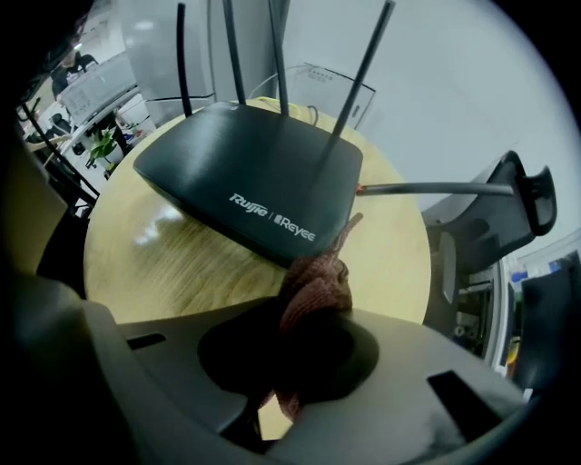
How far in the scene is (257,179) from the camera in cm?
11.0

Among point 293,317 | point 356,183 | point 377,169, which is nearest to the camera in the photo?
point 293,317

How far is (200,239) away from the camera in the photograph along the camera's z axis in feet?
0.42

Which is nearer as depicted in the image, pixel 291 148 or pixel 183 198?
pixel 183 198

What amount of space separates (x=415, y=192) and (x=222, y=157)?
203mm

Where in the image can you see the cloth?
[315, 283]

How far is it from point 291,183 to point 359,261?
11.0 centimetres

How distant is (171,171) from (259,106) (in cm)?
27.2

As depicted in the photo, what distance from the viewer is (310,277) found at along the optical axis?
0.299 feet

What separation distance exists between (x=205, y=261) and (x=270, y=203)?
0.09 m

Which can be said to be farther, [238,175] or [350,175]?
[350,175]

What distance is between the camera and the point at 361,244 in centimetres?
15.1

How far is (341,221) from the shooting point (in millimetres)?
114

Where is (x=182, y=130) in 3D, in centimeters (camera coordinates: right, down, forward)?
(-14.0, -12.7, 12.3)

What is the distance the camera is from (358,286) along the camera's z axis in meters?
0.13

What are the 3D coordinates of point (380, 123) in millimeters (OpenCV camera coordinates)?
(331, -390, 376)

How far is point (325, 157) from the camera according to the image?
133 mm

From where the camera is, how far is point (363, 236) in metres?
0.16
